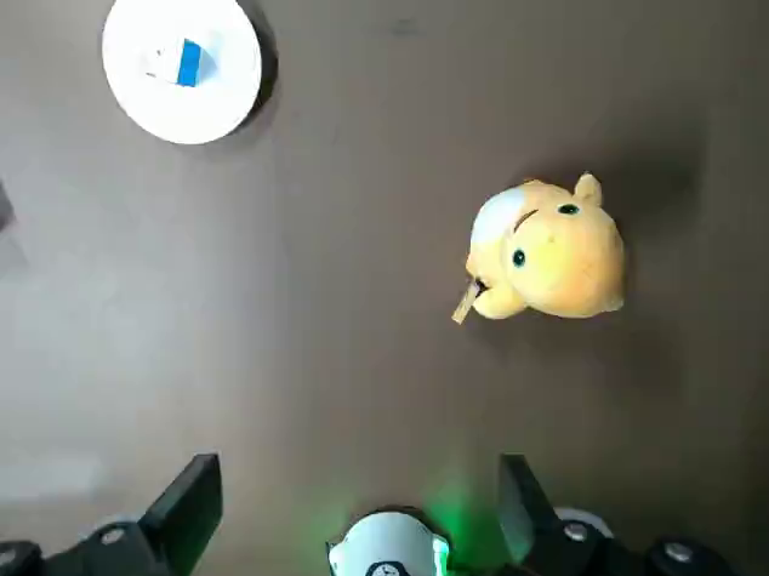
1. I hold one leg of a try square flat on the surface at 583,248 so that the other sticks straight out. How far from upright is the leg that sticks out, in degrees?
19
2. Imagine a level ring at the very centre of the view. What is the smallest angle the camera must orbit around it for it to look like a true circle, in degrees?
14
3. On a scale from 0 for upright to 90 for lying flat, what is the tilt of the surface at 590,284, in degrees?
76
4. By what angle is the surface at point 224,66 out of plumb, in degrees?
81
